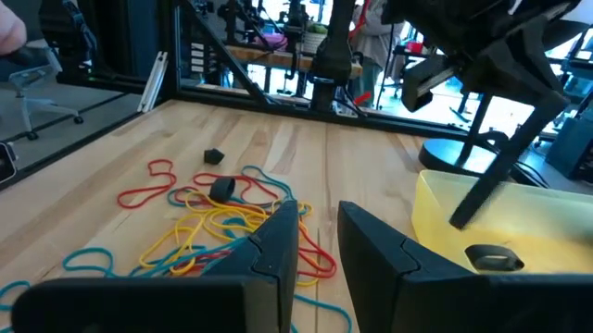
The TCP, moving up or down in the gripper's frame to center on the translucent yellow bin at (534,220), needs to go 151 millimetres down.
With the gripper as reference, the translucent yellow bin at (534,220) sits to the right.
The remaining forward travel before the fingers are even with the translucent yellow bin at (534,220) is 247 millimetres.
